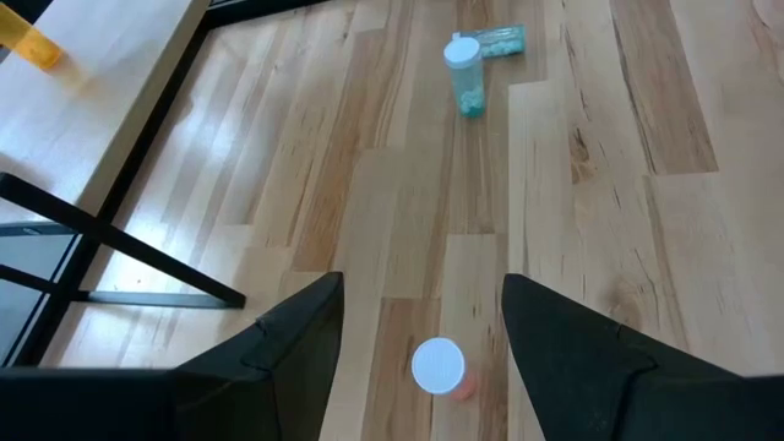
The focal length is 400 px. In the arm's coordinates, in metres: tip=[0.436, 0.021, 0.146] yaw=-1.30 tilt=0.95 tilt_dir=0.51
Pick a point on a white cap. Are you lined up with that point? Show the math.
White cap: at (437, 366)
Going straight down, the gripper lands at: (495, 388)
Offset right in the picture ~ -0.020 m
Offset up in the picture ~ 0.001 m
Picture right, in the arm's axes = (cos(yaw), sin(yaw)) = (cos(-1.30), sin(-1.30)) = (0.267, -0.964)
Picture up, in the arm's axes = (-sin(yaw), cos(yaw)) = (0.964, 0.267)
Move = offset right * picture right + offset up * picture up = -0.020 * (0.267, -0.964) + 0.001 * (0.964, 0.267) = (-0.004, 0.020) m
Target = tip + move = (0.436, 0.021) + (-0.004, 0.020) = (0.432, 0.041) m
Length of the move = sqrt((-0.004)**2 + 0.020**2) = 0.02040 m
Lined up (within 0.02 m)? 0.02040 >= 0.02, so no
